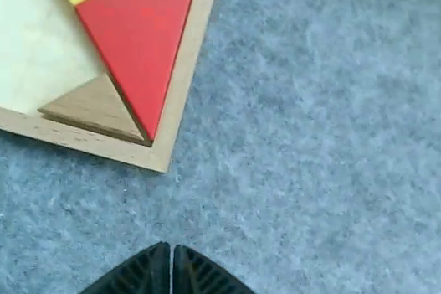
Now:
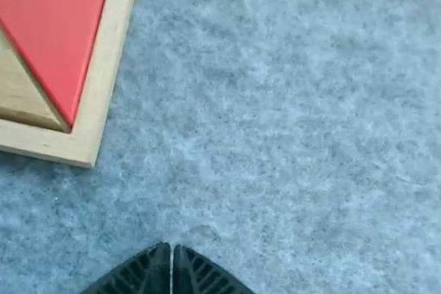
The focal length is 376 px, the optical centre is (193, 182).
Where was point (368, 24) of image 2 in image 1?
[415, 67]
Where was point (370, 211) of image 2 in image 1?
[373, 234]
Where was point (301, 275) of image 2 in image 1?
[305, 275]
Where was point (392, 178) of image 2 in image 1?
[399, 209]
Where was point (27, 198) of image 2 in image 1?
[103, 188]
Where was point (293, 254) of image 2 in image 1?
[302, 258]
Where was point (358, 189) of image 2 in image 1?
[367, 214]
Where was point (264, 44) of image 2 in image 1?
[316, 77]
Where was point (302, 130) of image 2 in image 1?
[332, 158]
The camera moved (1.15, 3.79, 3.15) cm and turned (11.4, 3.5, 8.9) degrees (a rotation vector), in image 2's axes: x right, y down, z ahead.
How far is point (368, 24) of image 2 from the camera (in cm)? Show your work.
In image 1: (415, 67)
Lens distortion: small
Without the rotation = (415, 67) rotated by (-11.4, -3.5, -8.9) degrees = (363, 119)
Shift in y = 119 - 24 = 95 px
Pixels from centre = 119 - 182 = -63 px
Depth = (focal length * move down - pixels from centre * move ahead) / shift = (376 * 3.79 - (-63) * 3.15) / 95 = (1425.04 - (-198.45)) / 95 = 1623.49 / 95 = 17.1 cm
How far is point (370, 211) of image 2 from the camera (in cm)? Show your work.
In image 1: (373, 234)
Lens distortion: small
Without the rotation = (373, 234) rotated by (-11.4, -3.5, -8.9) degrees = (364, 283)
Shift in y = 283 - 211 = 72 px
Pixels from centre = 283 - 182 = 101 px
Depth = (focal length * move down - pixels from centre * move ahead) / shift = (376 * 3.79 - 101 * 3.15) / 72 = (1425.04 - 318.15) / 72 = 1106.89 / 72 = 15.4 cm
